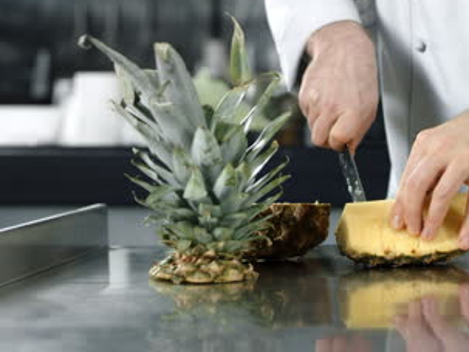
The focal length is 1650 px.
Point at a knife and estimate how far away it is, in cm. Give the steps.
Pixel: (352, 176)
Edges: (345, 146), (359, 200)
Apparent size = √((359 - 345)² + (200 - 146)²) = 56 px
Actual size ≈ 5.8 cm
Depth = focal length · actual size / apparent size = 1650 · 5.8 / 56 = 170.9 cm
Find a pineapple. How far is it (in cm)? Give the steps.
Pixel: (211, 169)
Edges: (155, 45), (254, 275)
Apparent size = √((254 - 155)² + (275 - 45)²) = 250 px
Actual size ≈ 21.8 cm
Depth = focal length · actual size / apparent size = 1650 · 21.8 / 250 = 143.9 cm
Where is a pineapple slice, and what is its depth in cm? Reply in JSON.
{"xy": [392, 242], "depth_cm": 151.2}
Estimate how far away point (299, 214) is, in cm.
157.8
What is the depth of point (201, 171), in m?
1.433
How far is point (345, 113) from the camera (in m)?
1.643
